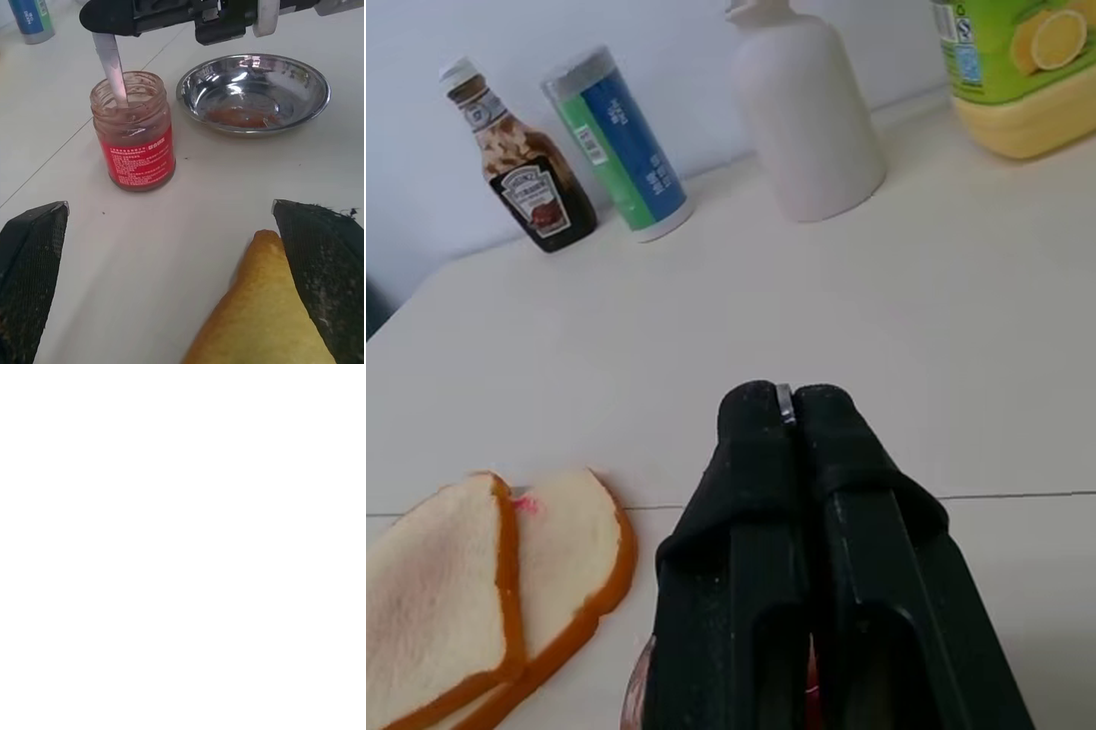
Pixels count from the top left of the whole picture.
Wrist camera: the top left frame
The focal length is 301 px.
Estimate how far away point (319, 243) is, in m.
0.08
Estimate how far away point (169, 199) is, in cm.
24.8
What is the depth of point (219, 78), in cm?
32.6
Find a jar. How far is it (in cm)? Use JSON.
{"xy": [134, 129], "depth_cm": 20.3}
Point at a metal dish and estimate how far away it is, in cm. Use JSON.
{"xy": [317, 79], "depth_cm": 28.5}
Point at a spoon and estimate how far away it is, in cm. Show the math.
Location: (110, 61)
Endpoints: (103, 33), (121, 106)
Apparent span = sqrt((121 - 103)^2 + (106 - 33)^2) = 75 px
Physical span ≈ 4.7 cm
Distance = focal length * physical span / apparent span = 301 * 4.7 / 75 = 18.9 cm
